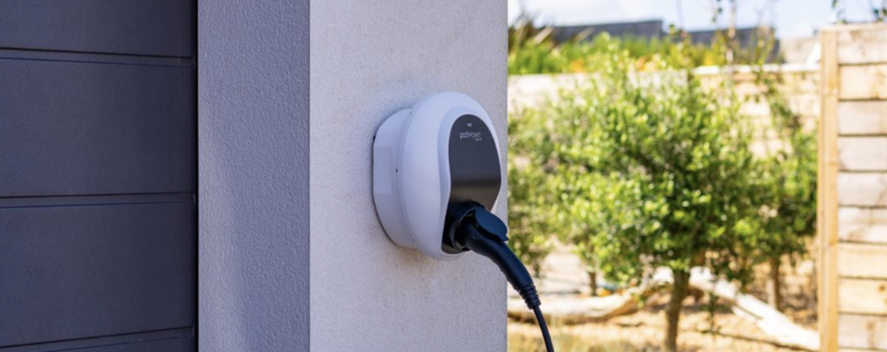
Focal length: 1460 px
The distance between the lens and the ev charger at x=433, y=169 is 2.9 m.
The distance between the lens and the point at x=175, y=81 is 2.9 m.
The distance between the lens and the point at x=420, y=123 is 2.9 m.
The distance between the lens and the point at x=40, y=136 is 2.9 m.
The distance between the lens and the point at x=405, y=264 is 2.9 m.
